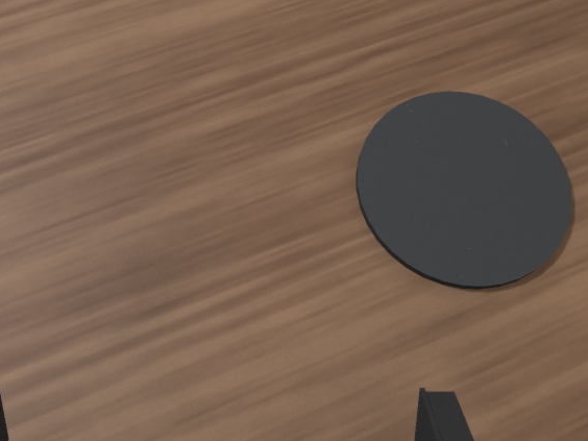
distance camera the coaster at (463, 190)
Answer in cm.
28.1 cm
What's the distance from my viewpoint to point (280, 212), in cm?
27.5 cm
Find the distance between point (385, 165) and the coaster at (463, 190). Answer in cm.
3.4 cm
